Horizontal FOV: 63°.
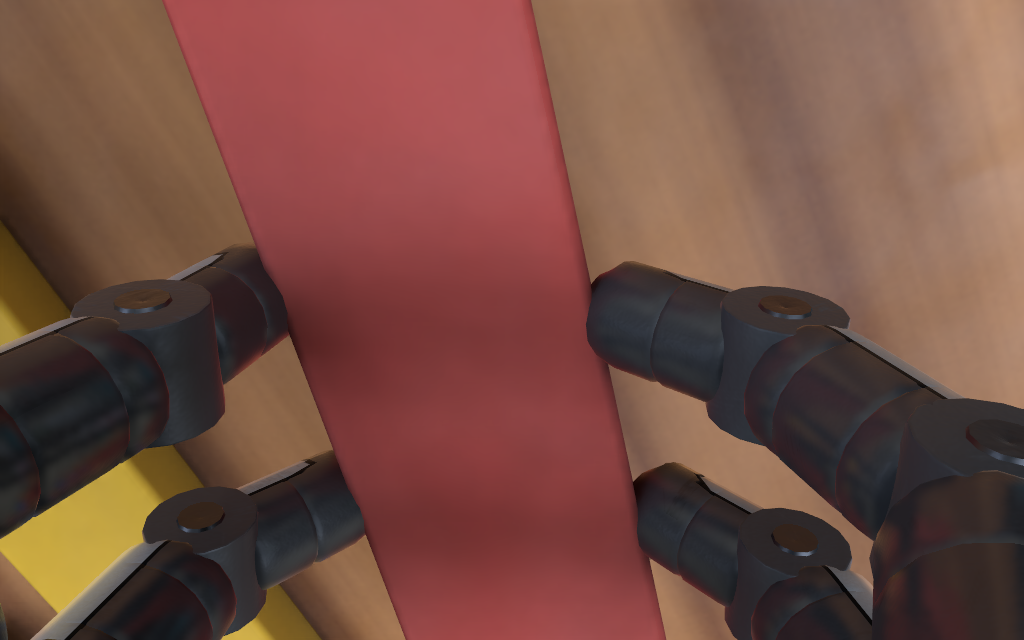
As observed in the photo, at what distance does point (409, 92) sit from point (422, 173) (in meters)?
0.011

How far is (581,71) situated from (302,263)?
80 millimetres

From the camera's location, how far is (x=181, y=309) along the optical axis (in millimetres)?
100

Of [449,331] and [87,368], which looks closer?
[87,368]

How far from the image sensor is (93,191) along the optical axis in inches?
7.12

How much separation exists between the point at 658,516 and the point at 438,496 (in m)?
0.035

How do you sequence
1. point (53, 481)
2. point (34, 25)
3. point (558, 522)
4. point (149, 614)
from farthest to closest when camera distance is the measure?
point (34, 25) > point (558, 522) > point (149, 614) > point (53, 481)

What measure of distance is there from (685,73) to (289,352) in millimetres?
109

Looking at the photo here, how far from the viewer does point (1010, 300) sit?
0.189 m

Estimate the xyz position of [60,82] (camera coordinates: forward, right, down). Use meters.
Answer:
(0.171, -0.093, -0.049)

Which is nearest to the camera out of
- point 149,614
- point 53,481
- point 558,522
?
point 53,481

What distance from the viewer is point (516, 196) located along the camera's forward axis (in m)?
0.112

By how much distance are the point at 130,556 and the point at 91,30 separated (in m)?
0.110

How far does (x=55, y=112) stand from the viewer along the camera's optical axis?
0.174 meters

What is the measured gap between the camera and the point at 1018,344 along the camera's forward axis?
0.193 meters

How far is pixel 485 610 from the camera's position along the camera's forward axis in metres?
0.142

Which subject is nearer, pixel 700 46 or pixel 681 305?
pixel 681 305

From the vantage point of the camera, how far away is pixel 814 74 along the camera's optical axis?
0.553ft

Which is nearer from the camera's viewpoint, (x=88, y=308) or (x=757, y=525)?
(x=88, y=308)

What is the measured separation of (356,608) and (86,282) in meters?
0.112

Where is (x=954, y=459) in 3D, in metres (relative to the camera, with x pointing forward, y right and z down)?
(0.075, 0.040, 0.013)

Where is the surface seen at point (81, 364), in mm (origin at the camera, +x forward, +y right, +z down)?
(89, -46, 5)

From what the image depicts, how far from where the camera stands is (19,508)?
82 millimetres
